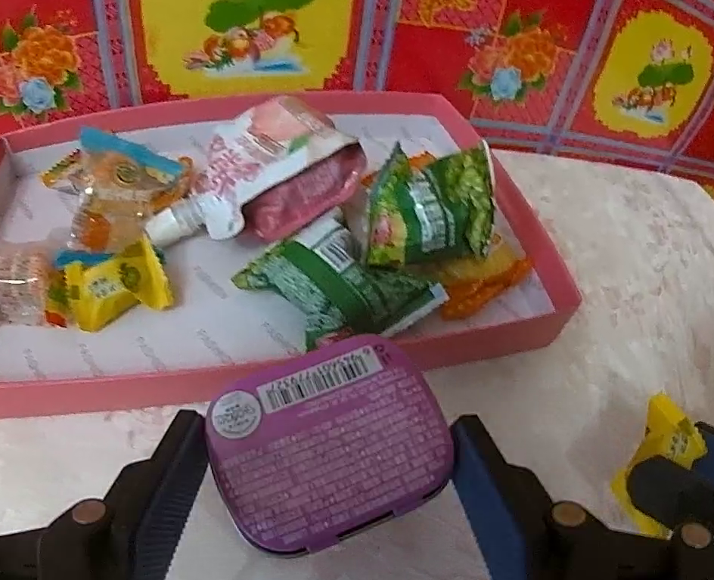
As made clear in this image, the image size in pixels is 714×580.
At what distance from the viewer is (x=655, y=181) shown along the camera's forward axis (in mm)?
323

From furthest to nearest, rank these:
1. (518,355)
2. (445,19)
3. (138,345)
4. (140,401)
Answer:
(445,19) → (518,355) → (138,345) → (140,401)

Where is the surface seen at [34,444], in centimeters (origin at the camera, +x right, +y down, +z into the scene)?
(-12.1, 5.9, 13.7)

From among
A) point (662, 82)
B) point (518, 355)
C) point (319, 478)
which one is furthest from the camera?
point (662, 82)

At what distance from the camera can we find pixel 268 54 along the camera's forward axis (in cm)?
23.4

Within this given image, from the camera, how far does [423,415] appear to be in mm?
110

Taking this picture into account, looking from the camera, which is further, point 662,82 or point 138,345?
point 662,82

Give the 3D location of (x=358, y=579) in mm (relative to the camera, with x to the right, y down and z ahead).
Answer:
(2, 95, 131)

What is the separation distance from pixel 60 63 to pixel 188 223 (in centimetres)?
13.5

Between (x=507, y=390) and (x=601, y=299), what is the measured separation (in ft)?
0.30

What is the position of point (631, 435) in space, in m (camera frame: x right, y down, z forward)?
(0.126, 0.065, 0.177)

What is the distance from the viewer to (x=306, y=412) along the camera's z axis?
0.11 meters

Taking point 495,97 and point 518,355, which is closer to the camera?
point 518,355

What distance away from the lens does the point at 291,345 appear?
0.600 ft

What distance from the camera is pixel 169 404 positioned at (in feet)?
0.51

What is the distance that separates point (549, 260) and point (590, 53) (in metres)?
0.17

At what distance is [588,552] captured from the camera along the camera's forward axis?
0.06m

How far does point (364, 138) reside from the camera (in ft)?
0.93

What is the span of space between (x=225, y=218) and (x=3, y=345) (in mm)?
117

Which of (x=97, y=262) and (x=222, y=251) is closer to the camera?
(x=97, y=262)

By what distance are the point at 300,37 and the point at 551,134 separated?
0.20 meters

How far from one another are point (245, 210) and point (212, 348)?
0.06 meters

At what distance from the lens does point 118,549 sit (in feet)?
0.21
